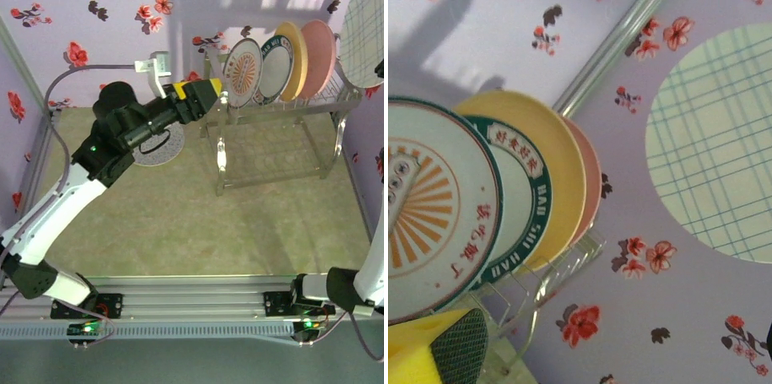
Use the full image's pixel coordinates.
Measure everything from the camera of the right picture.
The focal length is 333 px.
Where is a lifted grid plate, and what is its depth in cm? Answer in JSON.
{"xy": [767, 136], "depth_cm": 34.2}
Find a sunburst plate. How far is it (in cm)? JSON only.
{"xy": [412, 203], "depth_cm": 26.4}
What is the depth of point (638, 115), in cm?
70.7
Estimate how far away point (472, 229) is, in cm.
26.1
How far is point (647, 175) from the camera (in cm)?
69.7
